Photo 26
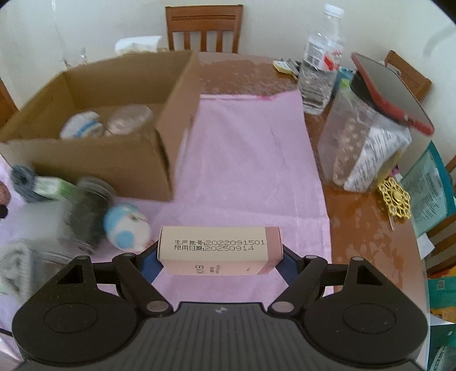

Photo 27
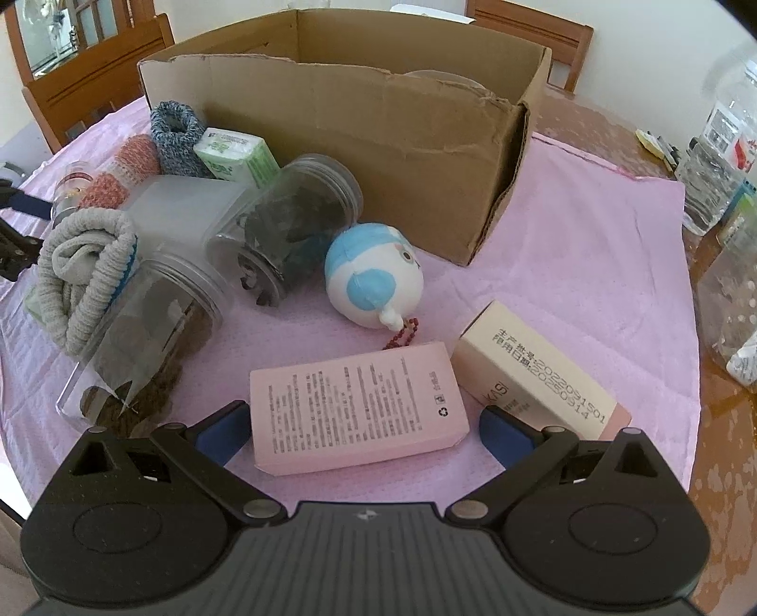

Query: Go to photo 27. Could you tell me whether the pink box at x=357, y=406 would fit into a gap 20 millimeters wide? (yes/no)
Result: no
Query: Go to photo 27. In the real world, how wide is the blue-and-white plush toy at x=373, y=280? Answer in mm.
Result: around 44 millimeters
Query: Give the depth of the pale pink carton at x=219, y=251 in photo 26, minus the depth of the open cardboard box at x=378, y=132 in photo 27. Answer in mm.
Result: -35 millimeters
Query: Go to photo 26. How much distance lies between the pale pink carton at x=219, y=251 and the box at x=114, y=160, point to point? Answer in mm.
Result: around 136 millimeters
